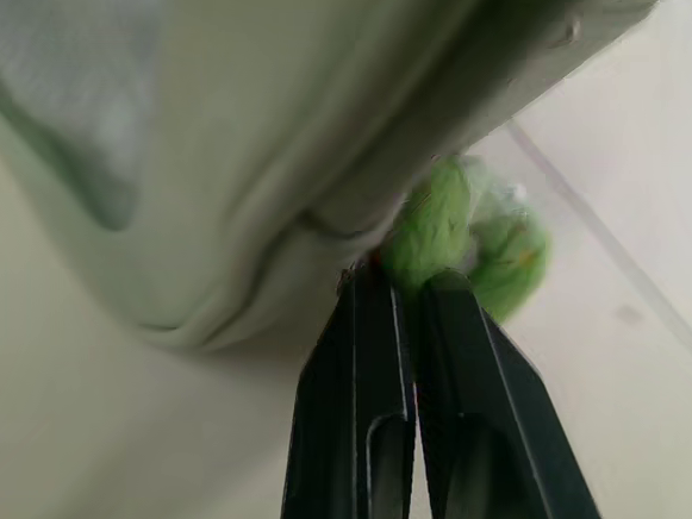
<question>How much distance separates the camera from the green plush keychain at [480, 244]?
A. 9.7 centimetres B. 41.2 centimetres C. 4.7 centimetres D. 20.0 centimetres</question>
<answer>A.</answer>
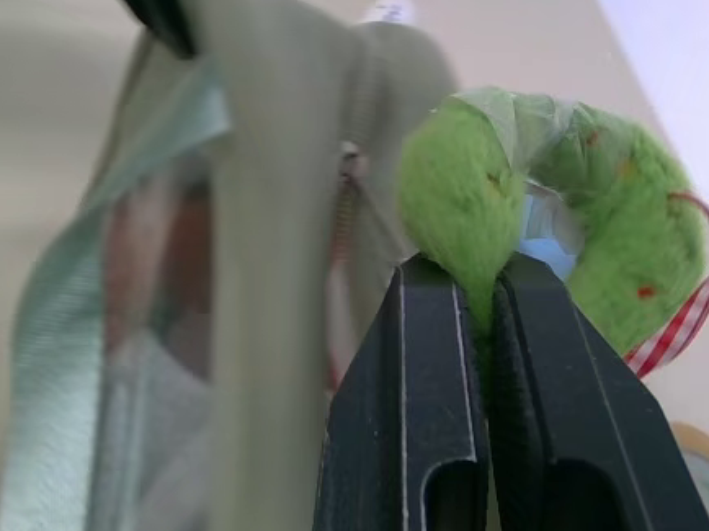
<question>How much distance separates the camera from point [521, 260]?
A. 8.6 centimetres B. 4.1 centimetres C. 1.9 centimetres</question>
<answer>A.</answer>
